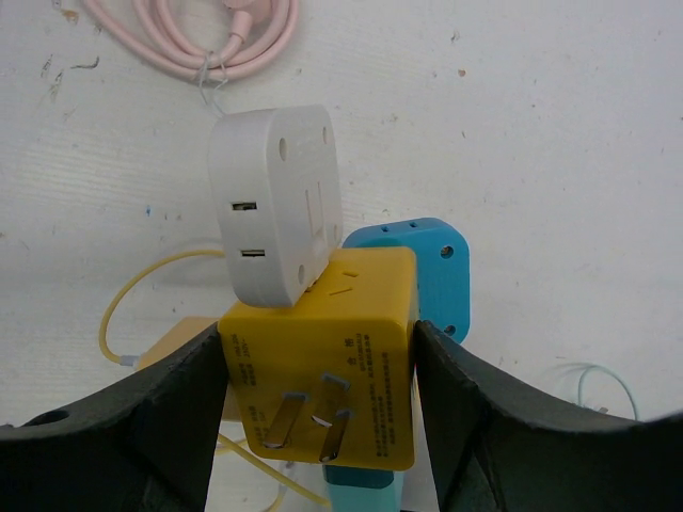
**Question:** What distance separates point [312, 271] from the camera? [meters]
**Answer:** It's roughly 0.130 metres from the lens.

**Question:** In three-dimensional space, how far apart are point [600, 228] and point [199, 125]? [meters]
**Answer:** Somewhere around 0.343 metres.

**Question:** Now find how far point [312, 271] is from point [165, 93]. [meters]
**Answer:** 0.193 metres or so.

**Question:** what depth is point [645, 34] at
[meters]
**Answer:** 0.377 metres.

